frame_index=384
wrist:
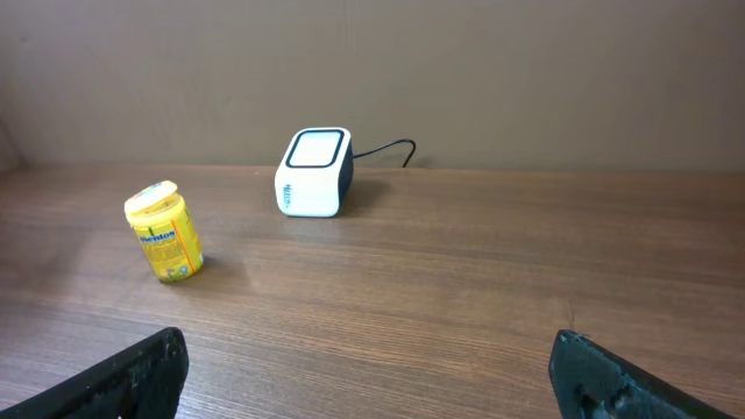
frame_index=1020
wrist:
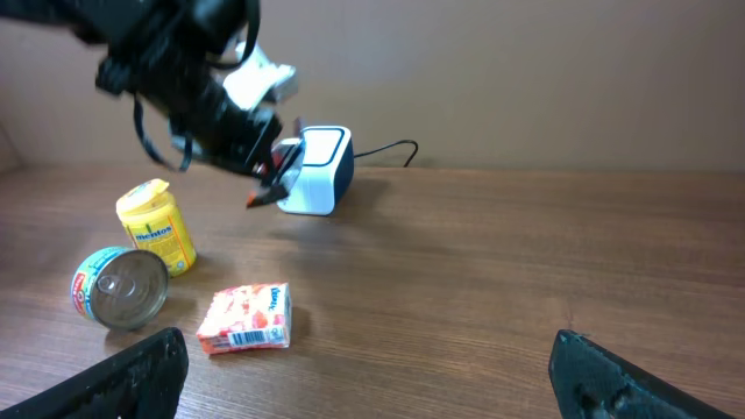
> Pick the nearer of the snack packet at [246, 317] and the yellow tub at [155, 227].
snack packet
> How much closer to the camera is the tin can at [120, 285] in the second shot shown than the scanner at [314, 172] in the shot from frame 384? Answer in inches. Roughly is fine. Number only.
6
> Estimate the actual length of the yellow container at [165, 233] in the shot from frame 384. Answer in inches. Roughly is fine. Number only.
4
